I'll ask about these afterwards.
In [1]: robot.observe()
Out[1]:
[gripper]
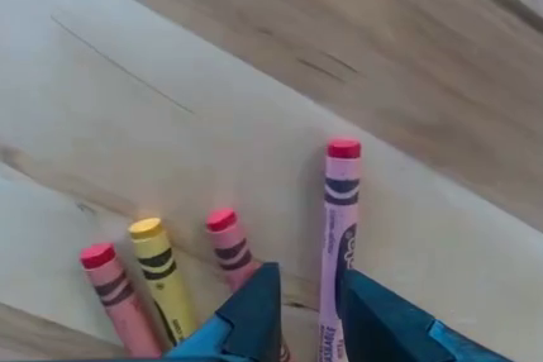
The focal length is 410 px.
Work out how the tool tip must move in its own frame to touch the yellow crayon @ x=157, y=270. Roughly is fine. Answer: 4 centimetres left, then 0 centimetres up, then 0 centimetres back
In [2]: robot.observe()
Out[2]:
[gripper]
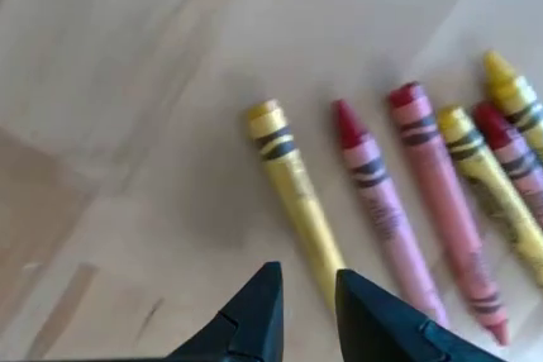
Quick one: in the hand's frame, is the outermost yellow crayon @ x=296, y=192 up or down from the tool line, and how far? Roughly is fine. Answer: 2 centimetres up
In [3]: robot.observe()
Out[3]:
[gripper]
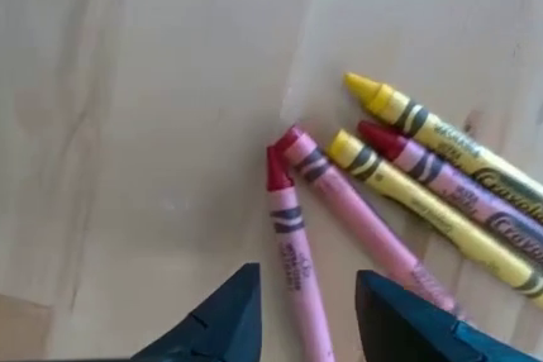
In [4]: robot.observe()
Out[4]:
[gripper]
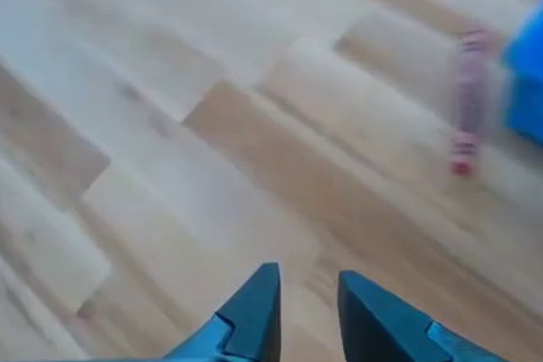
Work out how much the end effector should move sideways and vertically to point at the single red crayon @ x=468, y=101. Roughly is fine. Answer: 9 centimetres right, then 3 centimetres up
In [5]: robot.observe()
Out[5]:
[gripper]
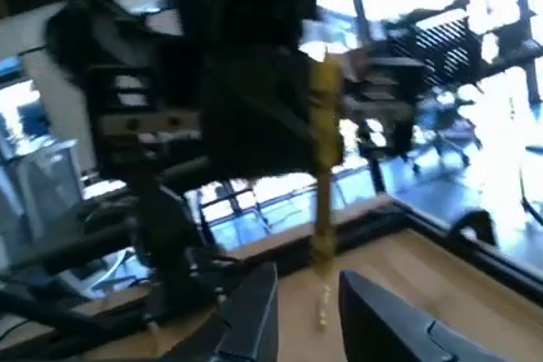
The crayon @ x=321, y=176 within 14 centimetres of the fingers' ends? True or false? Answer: true
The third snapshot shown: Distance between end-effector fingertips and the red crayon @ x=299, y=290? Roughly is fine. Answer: ~1 centimetre
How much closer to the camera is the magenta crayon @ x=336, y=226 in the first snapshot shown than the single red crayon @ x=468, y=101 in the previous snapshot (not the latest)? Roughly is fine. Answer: 12 centimetres
